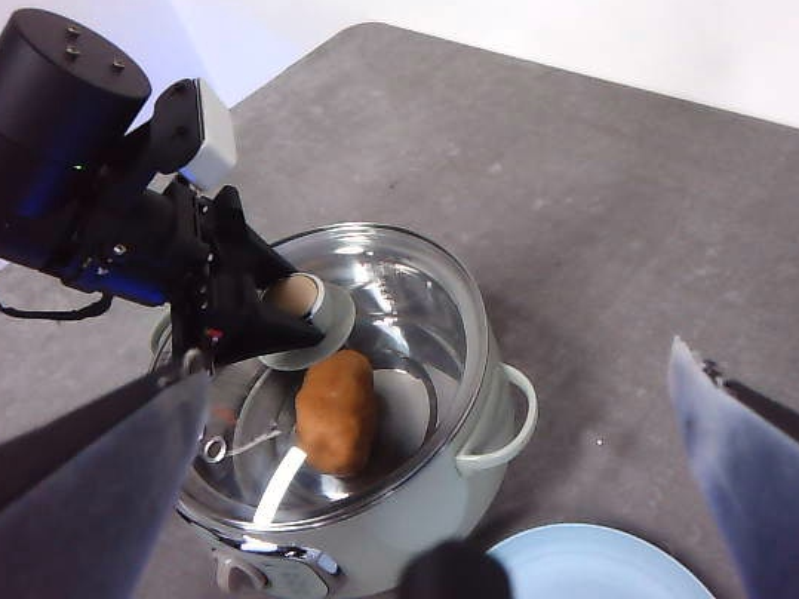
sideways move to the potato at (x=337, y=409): left 7 cm
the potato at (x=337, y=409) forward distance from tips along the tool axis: 27 cm
